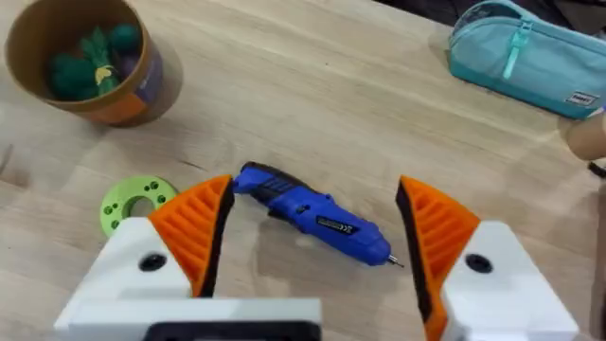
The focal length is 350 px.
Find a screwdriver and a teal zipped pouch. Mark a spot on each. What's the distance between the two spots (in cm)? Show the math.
Screwdriver: pixel (308, 213), depth ~ 39.6 cm
Teal zipped pouch: pixel (525, 52), depth ~ 42.4 cm
Gap in the image plane ~ 33.0 cm
Depth gap = 42.4 - 39.6 = 2.8 cm
Distance = sqrt(gap in the image plane**2 + depth gap**2) = sqrt(33.0**2 + 2.8**2) = 33.1 cm
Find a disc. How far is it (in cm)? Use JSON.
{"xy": [134, 197], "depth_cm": 41.1}
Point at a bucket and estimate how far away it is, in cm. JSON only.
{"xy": [81, 58], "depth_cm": 41.9}
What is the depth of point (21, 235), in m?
0.408
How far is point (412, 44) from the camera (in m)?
0.495
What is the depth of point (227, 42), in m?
0.476
